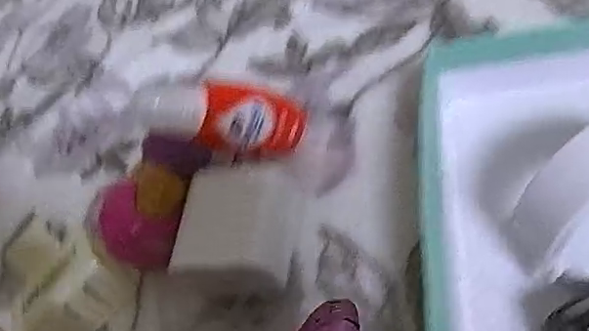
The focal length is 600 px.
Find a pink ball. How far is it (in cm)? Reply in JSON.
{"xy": [131, 227], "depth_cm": 22.4}
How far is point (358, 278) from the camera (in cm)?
21.7
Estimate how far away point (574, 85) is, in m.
0.216
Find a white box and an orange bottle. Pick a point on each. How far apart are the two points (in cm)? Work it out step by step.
White box: at (238, 227), depth ≈ 21.3 cm
Orange bottle: at (253, 120), depth ≈ 23.1 cm
Difference in the image plane ≈ 4.2 cm
Depth difference = 23.1 - 21.3 = 1.8 cm
Distance = sqrt(difference in the image plane^2 + depth difference^2) = sqrt(4.2^2 + 1.8^2) = 4.6 cm
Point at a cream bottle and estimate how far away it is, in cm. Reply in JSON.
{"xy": [58, 286], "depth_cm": 22.6}
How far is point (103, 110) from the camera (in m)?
0.310
